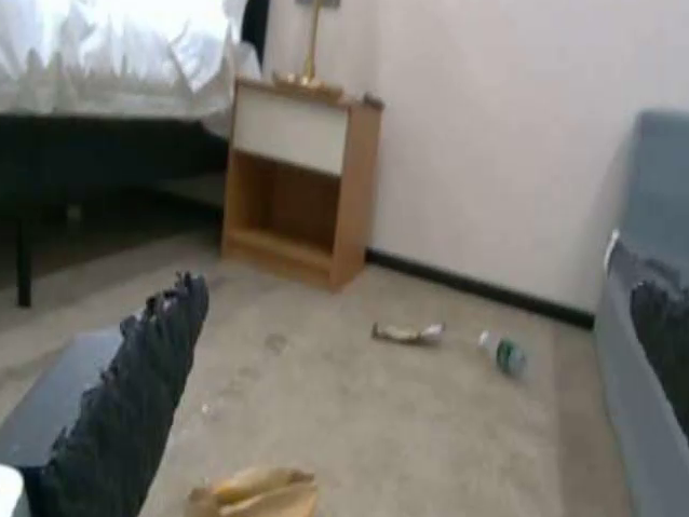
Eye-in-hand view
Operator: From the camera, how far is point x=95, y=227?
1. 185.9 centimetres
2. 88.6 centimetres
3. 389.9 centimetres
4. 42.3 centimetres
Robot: 1
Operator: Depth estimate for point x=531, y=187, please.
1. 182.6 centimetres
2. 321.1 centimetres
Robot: 1
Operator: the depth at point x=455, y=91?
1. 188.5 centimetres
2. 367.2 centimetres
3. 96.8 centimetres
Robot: 1
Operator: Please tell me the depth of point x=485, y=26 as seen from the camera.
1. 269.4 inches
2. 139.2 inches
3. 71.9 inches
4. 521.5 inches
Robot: 3
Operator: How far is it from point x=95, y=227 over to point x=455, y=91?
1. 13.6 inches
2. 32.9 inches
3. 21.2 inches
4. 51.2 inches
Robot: 4
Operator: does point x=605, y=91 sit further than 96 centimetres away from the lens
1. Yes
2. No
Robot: 1
